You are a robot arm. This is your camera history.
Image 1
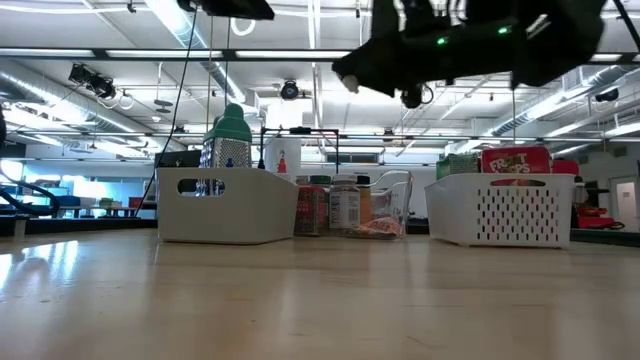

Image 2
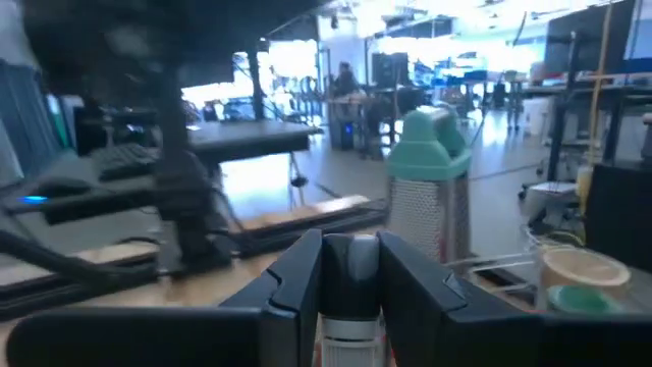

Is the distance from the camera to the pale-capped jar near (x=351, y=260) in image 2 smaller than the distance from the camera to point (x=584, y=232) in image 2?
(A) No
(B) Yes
B
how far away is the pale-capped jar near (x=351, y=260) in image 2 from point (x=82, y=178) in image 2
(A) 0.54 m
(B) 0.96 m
B
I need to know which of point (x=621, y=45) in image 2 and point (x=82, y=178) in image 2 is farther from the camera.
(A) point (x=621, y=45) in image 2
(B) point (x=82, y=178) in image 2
A
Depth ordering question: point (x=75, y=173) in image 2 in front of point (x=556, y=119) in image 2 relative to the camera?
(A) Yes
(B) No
A
